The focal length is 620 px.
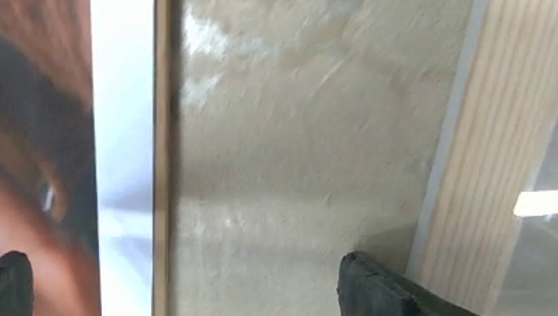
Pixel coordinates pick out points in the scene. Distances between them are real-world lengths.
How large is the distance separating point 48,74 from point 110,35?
0.070 feet

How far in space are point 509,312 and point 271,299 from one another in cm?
5.7

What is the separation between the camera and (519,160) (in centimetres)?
13.9

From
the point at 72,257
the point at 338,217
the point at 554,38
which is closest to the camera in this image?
the point at 554,38

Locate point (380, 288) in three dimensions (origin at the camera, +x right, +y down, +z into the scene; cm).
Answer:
(1.9, 2.5, 12.1)

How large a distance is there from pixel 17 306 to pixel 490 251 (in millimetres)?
107

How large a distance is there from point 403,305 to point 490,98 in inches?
2.02

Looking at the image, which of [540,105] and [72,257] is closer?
[540,105]

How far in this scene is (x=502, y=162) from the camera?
0.458ft

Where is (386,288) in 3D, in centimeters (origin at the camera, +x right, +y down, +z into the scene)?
(2.0, 2.5, 11.8)

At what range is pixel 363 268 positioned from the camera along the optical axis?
135 millimetres

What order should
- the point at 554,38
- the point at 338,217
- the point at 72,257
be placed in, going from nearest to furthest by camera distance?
the point at 554,38 < the point at 338,217 < the point at 72,257

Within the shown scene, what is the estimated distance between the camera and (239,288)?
0.164m

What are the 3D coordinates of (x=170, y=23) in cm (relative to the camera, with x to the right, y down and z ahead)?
(-2.6, -3.1, 14.4)

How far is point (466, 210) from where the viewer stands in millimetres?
145

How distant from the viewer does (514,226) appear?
143 millimetres

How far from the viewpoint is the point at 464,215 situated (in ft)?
0.476

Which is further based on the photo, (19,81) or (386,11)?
(19,81)

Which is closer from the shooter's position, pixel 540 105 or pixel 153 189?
pixel 540 105

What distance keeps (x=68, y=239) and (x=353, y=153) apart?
3.35 inches

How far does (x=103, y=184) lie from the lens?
6.37 inches

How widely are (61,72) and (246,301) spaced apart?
0.078 m

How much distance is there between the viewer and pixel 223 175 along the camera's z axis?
0.154 metres
